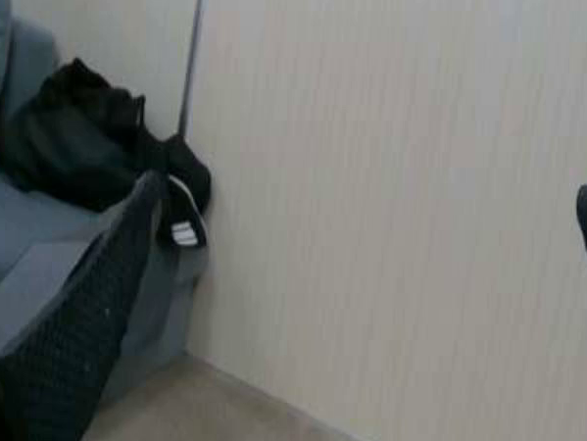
Tell me how far it is between the spot at pixel (x=392, y=284) and the spot at pixel (x=557, y=98). Give it in centimetres.
44.4

Which has the lower depth value, the spot at pixel (x=557, y=98) or the spot at pixel (x=326, y=7)?
spot at pixel (x=557, y=98)

Measure how far the spot at pixel (x=389, y=317) and the spot at pixel (x=326, y=7) are from each other. Give it in centimetres.
54.2

How far off is the spot at pixel (x=374, y=81) from whoever took this picture? Give it in centimetres.
104.9

Taking depth into account, what's the distance between the spot at pixel (x=374, y=81) and the spot at pixel (x=374, y=155)? Give it in centimetres.
12.1

Work out how far the spot at pixel (x=389, y=317) is from the camera's viewpoint. Give it in centimetres.
106.5

Tell me how far into the scene the spot at pixel (x=374, y=155) sits, measured from the camera. Give it in centimetres.
105.8

